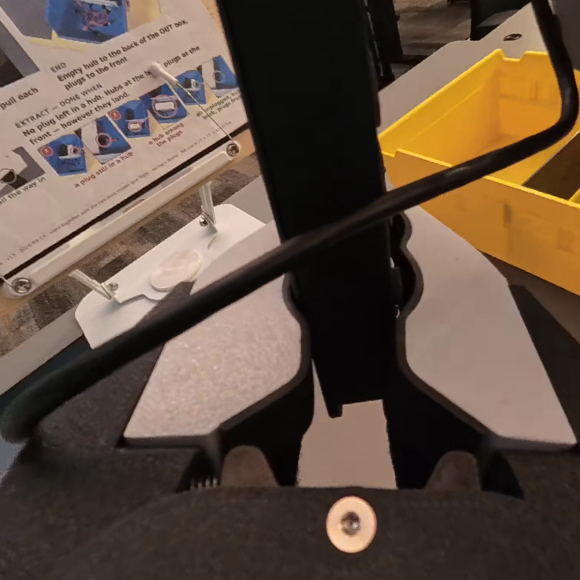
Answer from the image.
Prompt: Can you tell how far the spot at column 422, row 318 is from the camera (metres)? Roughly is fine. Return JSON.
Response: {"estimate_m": 0.08}

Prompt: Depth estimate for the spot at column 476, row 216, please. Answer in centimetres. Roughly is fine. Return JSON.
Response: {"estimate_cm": 33}

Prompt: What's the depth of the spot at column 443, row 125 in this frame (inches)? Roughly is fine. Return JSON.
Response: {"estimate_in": 16}

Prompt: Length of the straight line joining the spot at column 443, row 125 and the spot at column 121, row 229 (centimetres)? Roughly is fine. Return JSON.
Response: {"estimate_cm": 33}

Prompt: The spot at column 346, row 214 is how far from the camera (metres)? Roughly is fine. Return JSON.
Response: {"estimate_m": 0.07}

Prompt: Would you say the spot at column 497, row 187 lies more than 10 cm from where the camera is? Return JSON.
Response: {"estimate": true}

